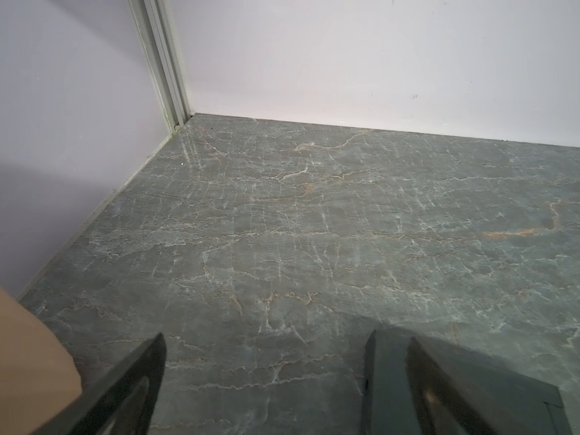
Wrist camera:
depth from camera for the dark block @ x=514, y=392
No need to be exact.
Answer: 0.14 m or so.
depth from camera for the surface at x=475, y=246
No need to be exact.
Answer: 0.24 m or so.
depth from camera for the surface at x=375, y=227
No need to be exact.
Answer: 0.26 m or so.
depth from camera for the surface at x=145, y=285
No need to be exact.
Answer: 0.21 m or so.
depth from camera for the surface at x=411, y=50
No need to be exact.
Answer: 0.35 m or so.
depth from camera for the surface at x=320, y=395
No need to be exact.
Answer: 0.16 m or so.
